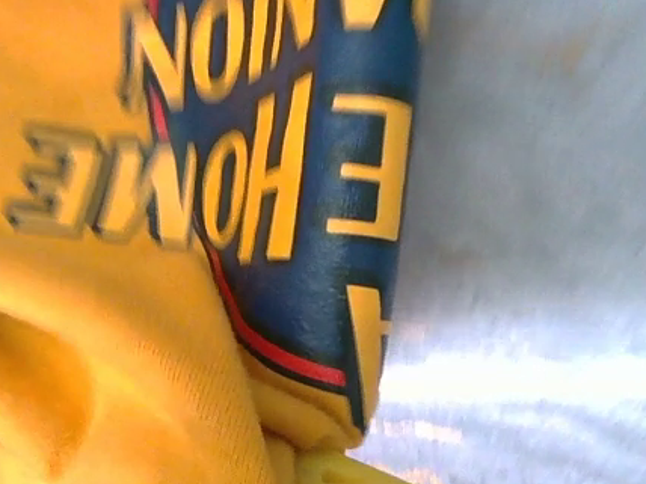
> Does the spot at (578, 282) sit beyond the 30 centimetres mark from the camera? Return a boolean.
false
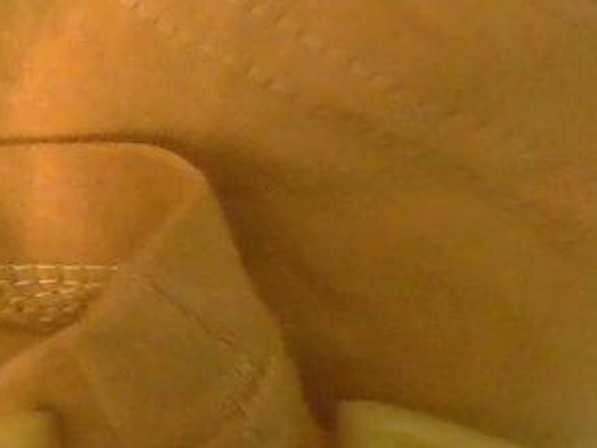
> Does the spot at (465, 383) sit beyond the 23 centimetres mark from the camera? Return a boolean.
false
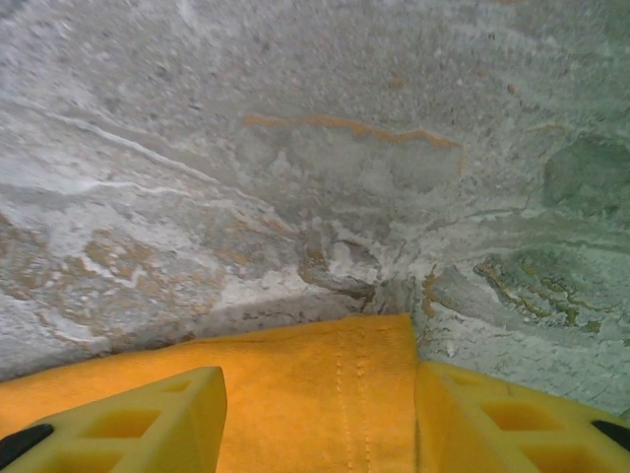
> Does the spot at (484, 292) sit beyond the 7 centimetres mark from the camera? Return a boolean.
true
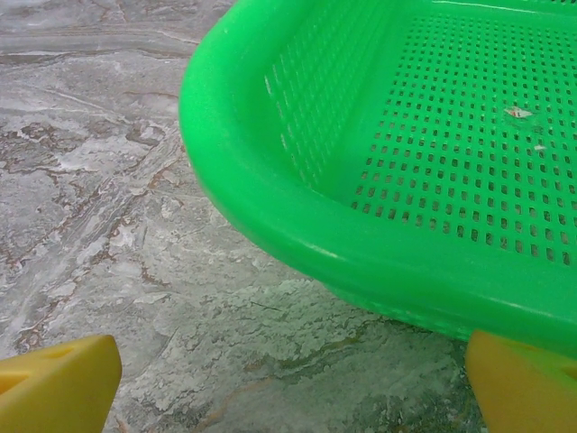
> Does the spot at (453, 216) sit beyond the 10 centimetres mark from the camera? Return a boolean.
true
